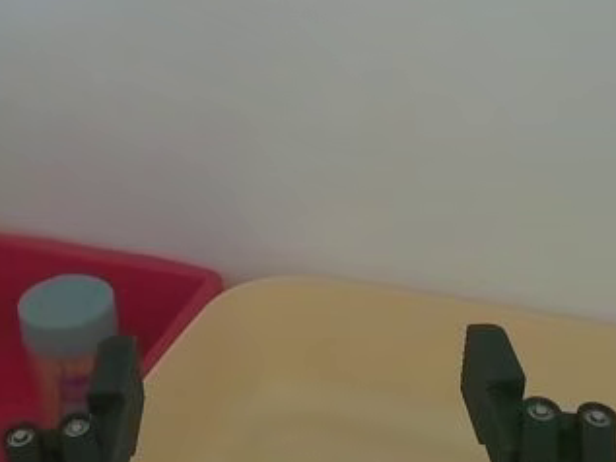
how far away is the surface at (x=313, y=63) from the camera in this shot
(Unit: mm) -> 399 mm
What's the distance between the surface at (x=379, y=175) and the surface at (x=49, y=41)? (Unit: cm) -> 20.5 cm
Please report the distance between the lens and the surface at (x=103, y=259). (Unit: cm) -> 46.2 cm
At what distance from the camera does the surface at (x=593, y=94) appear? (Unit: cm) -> 36.1 cm
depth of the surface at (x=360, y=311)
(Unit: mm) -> 427 mm
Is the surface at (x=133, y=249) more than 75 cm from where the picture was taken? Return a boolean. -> false
